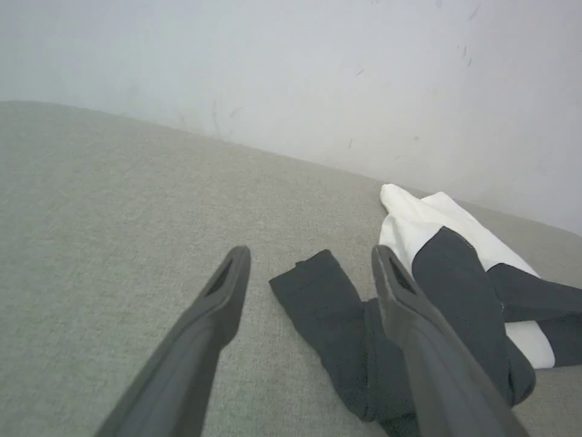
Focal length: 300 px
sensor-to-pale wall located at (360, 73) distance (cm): 50.1
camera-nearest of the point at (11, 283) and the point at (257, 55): point at (11, 283)
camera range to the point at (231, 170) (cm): 36.7
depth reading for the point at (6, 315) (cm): 18.7
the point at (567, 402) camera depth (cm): 20.8
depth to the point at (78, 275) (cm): 21.5
